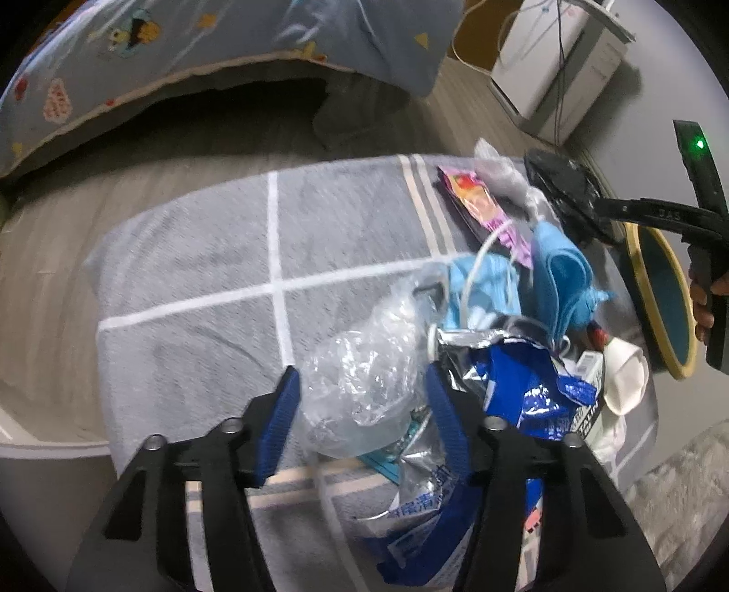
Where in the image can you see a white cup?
(624, 373)

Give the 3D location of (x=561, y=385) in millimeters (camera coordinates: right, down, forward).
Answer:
(91, 39, 103)

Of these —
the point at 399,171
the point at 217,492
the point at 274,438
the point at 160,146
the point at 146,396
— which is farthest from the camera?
the point at 160,146

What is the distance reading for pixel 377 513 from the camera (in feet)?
0.440

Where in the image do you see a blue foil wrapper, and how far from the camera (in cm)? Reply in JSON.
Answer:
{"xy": [515, 391], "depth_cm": 10.4}

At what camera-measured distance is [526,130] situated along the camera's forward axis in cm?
73.9

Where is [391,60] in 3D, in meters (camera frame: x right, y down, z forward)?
(0.047, -0.425, 0.359)

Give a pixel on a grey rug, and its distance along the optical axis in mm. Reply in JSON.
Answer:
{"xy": [191, 254], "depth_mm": 173}

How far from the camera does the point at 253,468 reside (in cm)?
6.0

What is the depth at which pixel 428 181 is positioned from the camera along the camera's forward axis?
0.229 metres

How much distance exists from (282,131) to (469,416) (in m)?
0.678

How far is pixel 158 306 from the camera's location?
0.156 m

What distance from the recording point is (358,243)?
197 millimetres

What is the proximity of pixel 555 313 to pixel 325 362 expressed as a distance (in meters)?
0.145

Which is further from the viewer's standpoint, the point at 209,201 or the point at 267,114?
the point at 267,114

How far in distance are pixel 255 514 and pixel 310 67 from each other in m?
0.644

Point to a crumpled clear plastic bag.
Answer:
(364, 364)

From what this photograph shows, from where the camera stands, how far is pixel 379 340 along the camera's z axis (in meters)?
0.123

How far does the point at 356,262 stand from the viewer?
192mm

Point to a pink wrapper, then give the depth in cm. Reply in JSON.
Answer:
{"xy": [482, 205], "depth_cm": 20.5}

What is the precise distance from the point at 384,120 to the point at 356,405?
2.261 ft

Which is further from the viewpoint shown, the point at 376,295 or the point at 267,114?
the point at 267,114
